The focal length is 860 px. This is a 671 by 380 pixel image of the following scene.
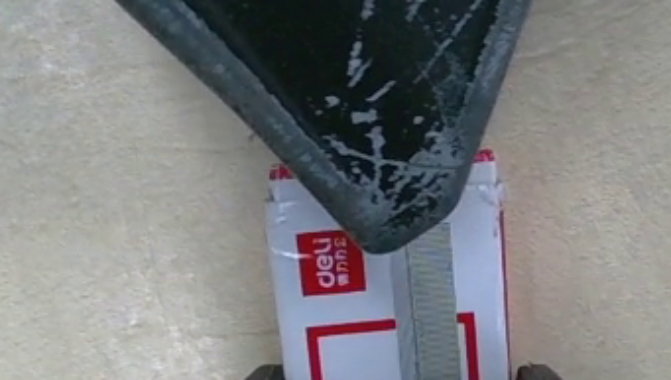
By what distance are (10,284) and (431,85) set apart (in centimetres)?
9.7

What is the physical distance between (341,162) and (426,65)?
0.044 ft

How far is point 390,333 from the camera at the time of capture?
5.17 inches

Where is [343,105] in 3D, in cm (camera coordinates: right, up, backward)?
(0.1, 0.8, -8.8)

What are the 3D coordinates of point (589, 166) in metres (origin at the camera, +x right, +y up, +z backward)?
(0.044, 0.004, -0.145)

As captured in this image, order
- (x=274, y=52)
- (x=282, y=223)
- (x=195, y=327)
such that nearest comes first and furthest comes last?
(x=274, y=52), (x=282, y=223), (x=195, y=327)

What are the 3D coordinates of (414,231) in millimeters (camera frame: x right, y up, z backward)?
(9, -5, -99)

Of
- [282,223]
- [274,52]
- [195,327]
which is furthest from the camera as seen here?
[195,327]

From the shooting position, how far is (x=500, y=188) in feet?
0.436

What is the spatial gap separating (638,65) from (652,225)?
27mm

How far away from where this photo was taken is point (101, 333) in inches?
6.06

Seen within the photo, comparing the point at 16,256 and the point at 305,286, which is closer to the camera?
the point at 305,286

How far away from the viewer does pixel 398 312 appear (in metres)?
0.131

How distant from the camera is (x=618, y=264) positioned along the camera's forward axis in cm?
14.7

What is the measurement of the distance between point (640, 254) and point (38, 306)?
4.20 inches

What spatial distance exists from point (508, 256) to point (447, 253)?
2.3 cm

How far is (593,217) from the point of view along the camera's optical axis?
14.6 centimetres

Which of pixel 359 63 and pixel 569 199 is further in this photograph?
pixel 569 199

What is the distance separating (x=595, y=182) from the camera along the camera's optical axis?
146 mm

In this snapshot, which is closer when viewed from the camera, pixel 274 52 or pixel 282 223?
pixel 274 52

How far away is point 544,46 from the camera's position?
144mm

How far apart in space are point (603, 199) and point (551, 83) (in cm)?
2.2

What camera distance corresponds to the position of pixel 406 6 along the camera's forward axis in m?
0.084
